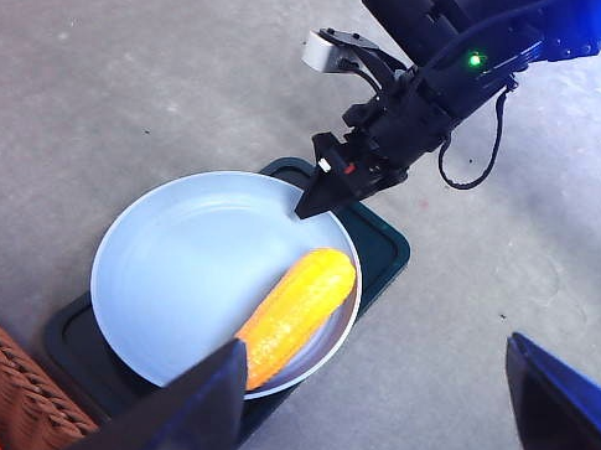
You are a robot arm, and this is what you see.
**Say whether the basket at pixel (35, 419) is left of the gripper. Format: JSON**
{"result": true}

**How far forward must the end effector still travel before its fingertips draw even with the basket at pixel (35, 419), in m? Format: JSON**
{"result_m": 0.16}

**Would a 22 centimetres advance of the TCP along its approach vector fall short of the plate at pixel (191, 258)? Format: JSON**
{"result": true}

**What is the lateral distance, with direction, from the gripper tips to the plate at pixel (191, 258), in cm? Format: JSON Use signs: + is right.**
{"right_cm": -16}

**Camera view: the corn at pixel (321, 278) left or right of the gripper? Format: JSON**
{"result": "left"}

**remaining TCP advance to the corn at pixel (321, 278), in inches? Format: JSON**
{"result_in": 11}

